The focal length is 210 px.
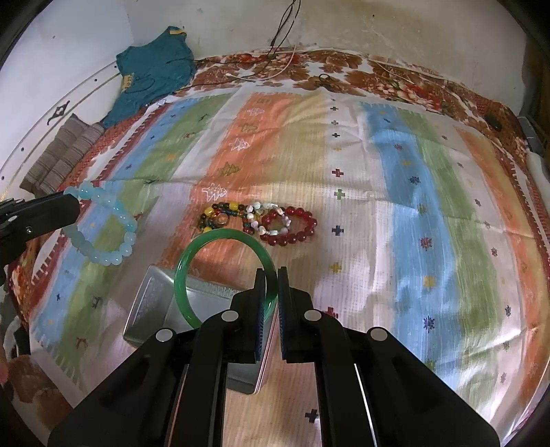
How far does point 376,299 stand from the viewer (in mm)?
218

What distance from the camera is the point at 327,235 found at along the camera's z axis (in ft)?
0.89

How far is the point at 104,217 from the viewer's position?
32.1 cm

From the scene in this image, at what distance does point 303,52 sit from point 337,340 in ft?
3.15

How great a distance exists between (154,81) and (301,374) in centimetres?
100.1

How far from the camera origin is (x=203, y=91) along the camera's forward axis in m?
0.60

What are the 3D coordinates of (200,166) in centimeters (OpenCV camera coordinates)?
(-13.8, -11.0, 36.8)

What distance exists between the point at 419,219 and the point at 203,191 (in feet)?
1.12

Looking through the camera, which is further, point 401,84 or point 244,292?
point 401,84

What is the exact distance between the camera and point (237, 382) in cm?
17.1

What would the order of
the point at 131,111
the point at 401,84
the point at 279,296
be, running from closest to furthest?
the point at 279,296 → the point at 401,84 → the point at 131,111

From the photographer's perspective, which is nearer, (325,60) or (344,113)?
(344,113)

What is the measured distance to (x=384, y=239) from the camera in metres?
0.26

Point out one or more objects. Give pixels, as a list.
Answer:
- red bead bracelet [292, 225]
- green bangle [223, 275]
- metal tin [218, 295]

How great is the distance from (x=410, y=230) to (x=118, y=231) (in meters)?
0.47

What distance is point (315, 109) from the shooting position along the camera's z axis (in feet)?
1.47

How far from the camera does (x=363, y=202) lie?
28.3cm

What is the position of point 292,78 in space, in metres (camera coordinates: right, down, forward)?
(0.058, -0.493, 0.584)
